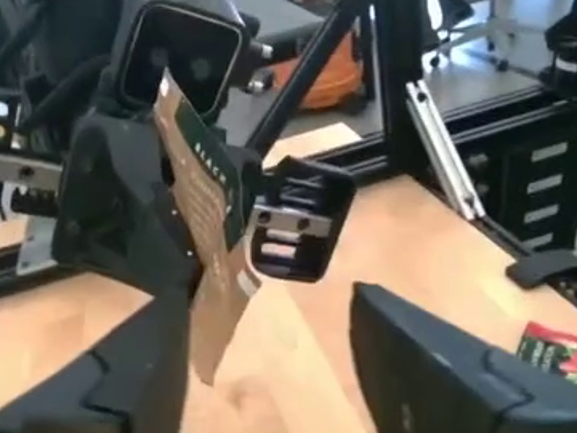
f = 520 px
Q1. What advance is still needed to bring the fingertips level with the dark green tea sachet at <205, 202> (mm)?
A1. 30 mm

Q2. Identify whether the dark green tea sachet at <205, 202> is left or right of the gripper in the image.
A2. left

